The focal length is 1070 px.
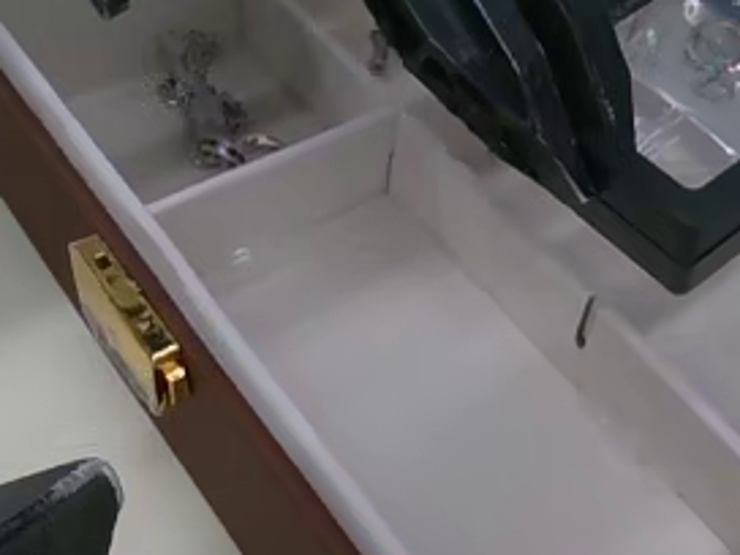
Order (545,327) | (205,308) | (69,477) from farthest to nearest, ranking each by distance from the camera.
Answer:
(545,327) → (205,308) → (69,477)

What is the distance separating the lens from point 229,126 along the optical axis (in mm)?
307

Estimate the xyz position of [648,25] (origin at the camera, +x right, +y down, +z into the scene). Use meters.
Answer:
(0.066, -0.059, 0.258)

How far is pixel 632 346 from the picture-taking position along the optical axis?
237 mm

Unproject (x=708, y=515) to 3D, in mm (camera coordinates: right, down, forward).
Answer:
(74, 52, 226)

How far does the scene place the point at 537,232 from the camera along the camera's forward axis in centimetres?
25.9

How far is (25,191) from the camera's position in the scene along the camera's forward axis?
10.42 inches

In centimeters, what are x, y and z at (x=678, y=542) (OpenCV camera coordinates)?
(6.7, 5.7, 22.5)

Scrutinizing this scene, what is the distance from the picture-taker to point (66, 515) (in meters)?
0.089

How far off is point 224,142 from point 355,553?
0.157 meters

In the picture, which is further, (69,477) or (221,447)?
(221,447)

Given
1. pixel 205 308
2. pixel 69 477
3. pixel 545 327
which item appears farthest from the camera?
pixel 545 327

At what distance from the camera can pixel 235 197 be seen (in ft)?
0.857

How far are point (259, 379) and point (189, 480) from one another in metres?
0.055

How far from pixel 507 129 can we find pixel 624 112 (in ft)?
0.076

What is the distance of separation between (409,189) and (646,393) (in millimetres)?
85

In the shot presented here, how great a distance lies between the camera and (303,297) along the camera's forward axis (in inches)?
10.54

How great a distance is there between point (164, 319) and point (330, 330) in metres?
0.061

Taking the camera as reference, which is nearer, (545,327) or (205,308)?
(205,308)

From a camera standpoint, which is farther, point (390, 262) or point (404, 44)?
point (390, 262)

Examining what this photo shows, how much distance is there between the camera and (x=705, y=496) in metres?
0.226

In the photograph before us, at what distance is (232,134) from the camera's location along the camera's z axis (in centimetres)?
30.6

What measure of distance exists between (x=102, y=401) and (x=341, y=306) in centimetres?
6.2
